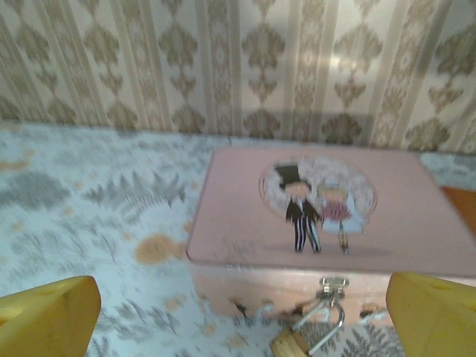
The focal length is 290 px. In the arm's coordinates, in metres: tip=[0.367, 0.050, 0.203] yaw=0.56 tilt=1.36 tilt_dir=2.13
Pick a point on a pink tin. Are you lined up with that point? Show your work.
Pink tin: pixel (290, 217)
Spot straight below the gripper: below the image
Offset right in the image: about 0.043 m
Offset up in the image: about 0.138 m
Image right, in the arm's axes = (cos(yaw), sin(yaw)) = (cos(0.56), sin(0.56)) = (0.847, 0.531)
Image up, in the arm's axes = (-sin(yaw), cos(yaw)) = (-0.531, 0.847)
Move = offset right * image right + offset up * image up = 0.043 * (0.847, 0.531) + 0.138 * (-0.531, 0.847) = (-0.037, 0.140) m
Goal = tip + move = (0.367, 0.050) + (-0.037, 0.140) = (0.330, 0.190) m
Distance to move = sqrt((-0.037)^2 + 0.140^2) = 0.145 m
Lined up (within 0.02 m)? 0.145 >= 0.02, so no
